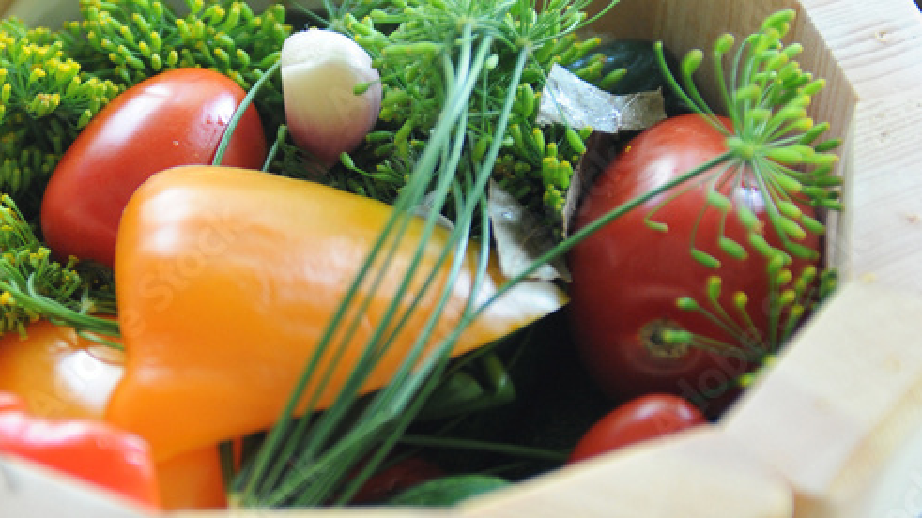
The yellow pepper located at column 261, row 299 has a width of 5 cm.
Based on the photo, the length of the yellow pepper located at column 261, row 299 is estimated at 8 cm.
The depth at the dill sprig located at column 430, row 181 is 56 cm.
The photo places the yellow pepper located at column 261, row 299 at a depth of 51 cm.
